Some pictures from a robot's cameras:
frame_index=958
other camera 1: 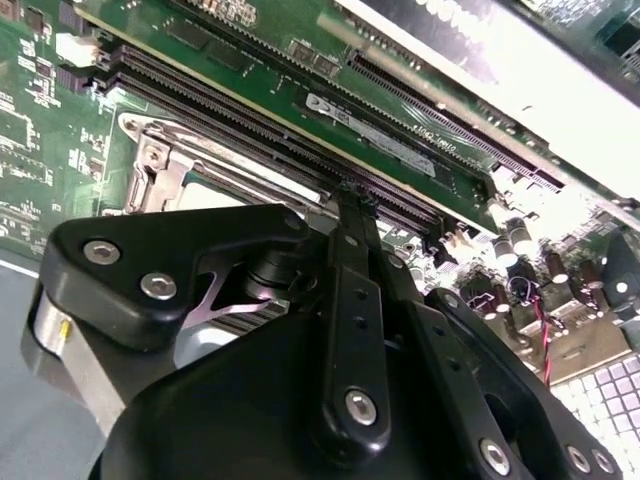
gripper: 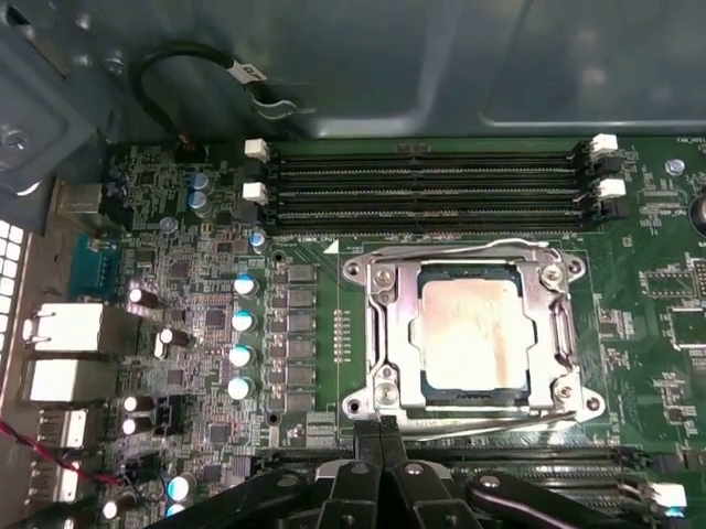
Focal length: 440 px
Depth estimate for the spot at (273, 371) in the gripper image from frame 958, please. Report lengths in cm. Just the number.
17.6
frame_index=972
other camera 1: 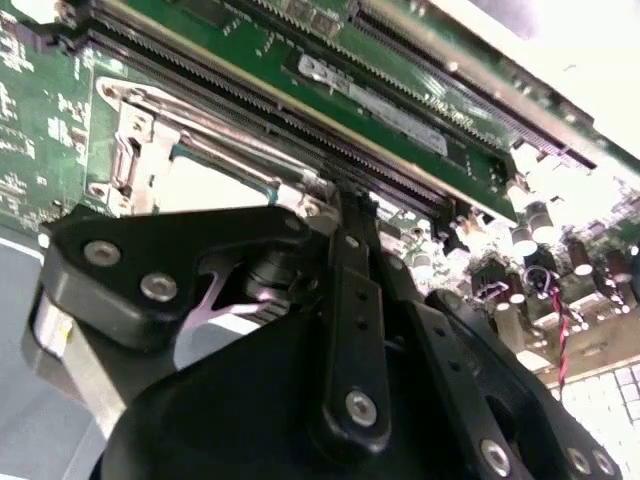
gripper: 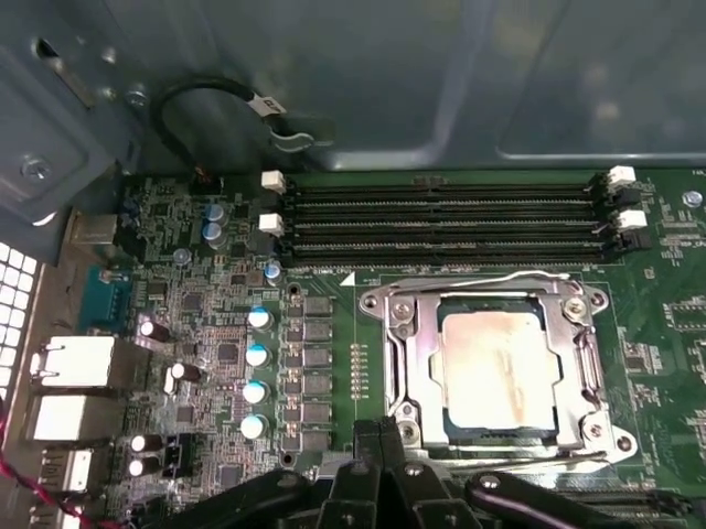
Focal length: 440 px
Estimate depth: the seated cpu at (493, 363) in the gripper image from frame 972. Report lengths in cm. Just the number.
16.6
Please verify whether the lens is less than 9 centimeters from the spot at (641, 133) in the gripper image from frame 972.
No.
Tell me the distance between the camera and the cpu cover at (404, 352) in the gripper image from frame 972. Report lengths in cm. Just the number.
17.1
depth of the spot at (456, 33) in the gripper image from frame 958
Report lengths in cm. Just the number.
14.5
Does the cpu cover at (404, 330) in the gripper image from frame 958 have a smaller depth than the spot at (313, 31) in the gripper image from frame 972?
No.
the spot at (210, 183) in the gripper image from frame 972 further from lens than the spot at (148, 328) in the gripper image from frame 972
Yes.
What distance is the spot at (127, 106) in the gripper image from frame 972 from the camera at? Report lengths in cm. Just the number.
15.4
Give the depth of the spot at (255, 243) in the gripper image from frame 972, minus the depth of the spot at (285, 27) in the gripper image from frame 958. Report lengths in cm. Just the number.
4.8
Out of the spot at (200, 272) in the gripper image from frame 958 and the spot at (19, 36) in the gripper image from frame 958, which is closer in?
spot at (19, 36) in the gripper image from frame 958
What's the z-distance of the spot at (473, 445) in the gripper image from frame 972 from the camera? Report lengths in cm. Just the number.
16.0
